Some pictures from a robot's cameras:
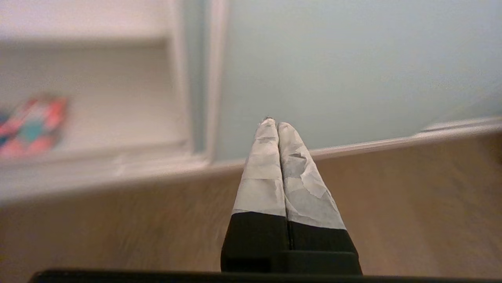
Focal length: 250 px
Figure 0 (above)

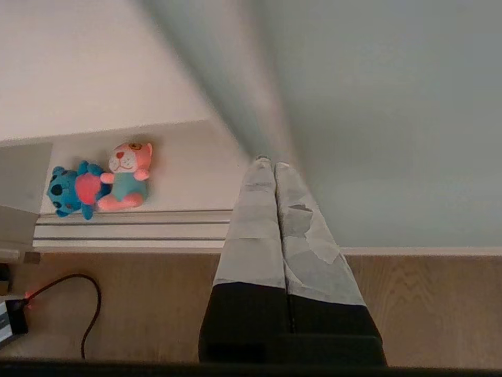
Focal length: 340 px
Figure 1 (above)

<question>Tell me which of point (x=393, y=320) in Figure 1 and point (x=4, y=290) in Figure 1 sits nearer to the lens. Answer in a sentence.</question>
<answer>Point (x=393, y=320) in Figure 1 is nearer.</answer>
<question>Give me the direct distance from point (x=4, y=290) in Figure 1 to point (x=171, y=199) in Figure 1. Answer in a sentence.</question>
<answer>That's roughly 61.9 centimetres.</answer>
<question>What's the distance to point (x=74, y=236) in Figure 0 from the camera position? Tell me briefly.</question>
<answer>Depth: 78.3 centimetres.</answer>
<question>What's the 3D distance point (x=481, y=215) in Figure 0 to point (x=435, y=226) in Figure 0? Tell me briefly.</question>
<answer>About 23.8 centimetres, straight-line.</answer>
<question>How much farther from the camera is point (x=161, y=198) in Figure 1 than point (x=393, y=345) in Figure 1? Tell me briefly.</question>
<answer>12.2 centimetres behind.</answer>
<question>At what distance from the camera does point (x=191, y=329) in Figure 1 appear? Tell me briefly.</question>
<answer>About 87.0 centimetres.</answer>
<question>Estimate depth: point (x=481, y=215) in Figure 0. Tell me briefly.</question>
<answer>Roughly 106.0 centimetres from the viewpoint.</answer>
